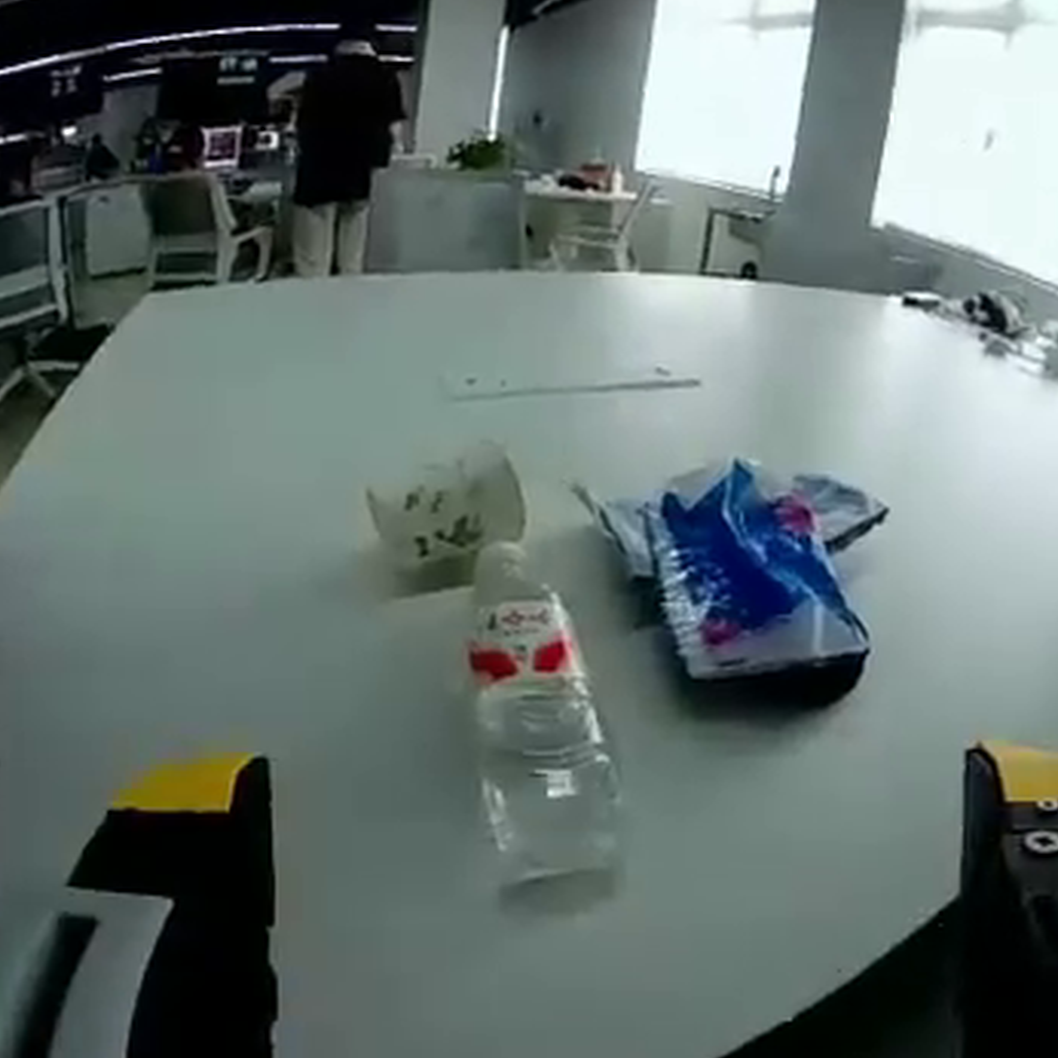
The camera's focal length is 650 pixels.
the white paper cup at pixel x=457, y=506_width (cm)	5.4
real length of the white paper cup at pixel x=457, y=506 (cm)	8.7
